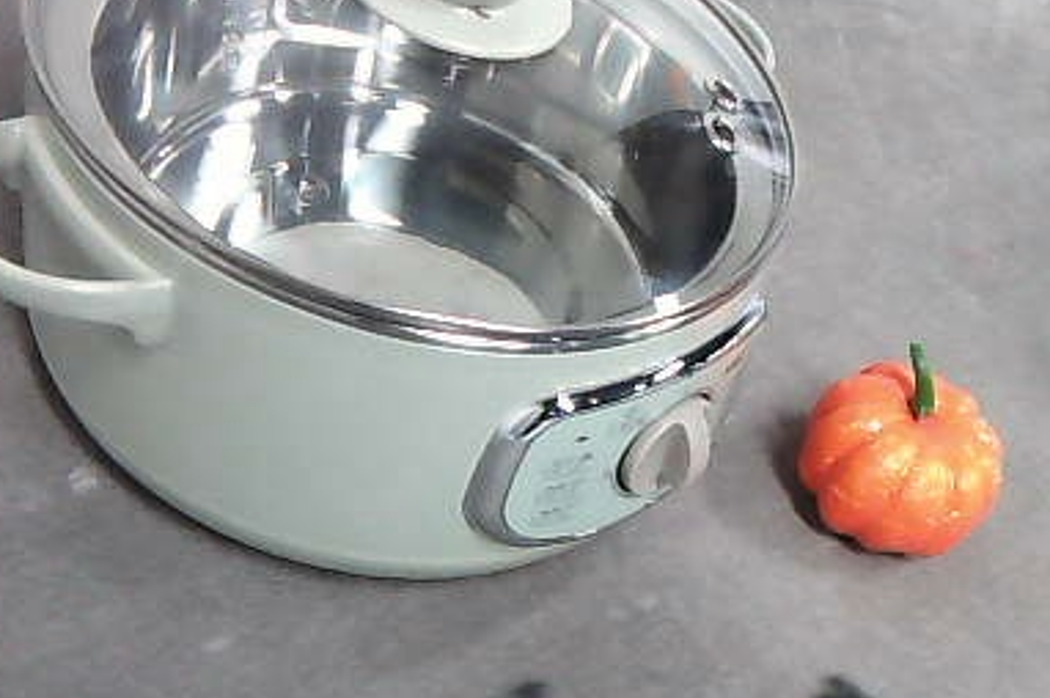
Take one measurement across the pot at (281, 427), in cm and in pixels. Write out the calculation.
True size ≈ 22.4 cm
Edge pixels: (25, 50), (739, 370)
Apparent size = sqrt((739 - 25)^2 + (370 - 50)^2) = 782 px
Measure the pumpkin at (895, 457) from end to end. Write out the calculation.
True size ≈ 8.0 cm
Edge pixels: (843, 381), (955, 544)
Apparent size = sqrt((955 - 843)^2 + (544 - 381)^2) = 198 px
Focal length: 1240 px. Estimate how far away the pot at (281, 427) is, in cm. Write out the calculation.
Distance = focal length * true size / apparent size = 1240 * 22.4 / 782 = 35.5 cm
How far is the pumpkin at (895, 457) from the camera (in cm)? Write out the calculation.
Distance = focal length * true size / apparent size = 1240 * 8.0 / 198 = 50.1 cm
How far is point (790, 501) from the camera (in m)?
0.518
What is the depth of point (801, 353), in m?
0.579
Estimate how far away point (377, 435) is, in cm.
35.5
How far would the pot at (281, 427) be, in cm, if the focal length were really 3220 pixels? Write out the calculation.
Distance = focal length * true size / apparent size = 3220 * 22.4 / 782 = 92.2 cm
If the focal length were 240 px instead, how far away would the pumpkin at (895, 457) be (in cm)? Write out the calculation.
Distance = focal length * true size / apparent size = 240 * 8.0 / 198 = 9.7 cm
